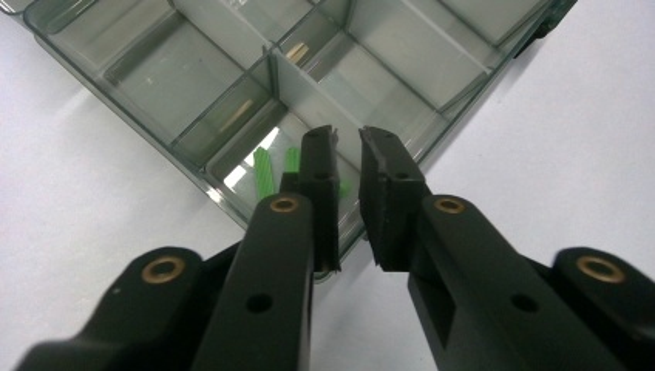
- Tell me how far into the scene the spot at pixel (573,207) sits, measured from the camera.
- Roughly 16.2cm from the viewpoint.
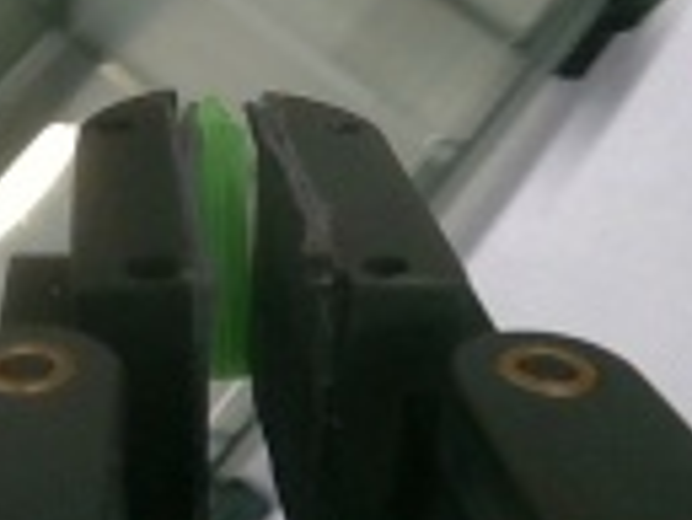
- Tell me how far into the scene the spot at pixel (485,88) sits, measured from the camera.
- Roughly 20.4cm from the viewpoint.
